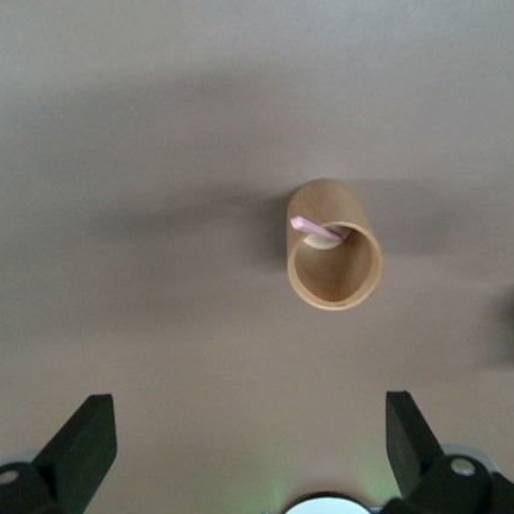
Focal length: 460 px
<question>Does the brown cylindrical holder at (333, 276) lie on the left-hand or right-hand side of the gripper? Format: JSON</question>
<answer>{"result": "right"}</answer>
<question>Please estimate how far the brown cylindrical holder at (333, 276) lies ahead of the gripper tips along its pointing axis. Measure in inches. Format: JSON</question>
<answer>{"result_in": 10.6}</answer>
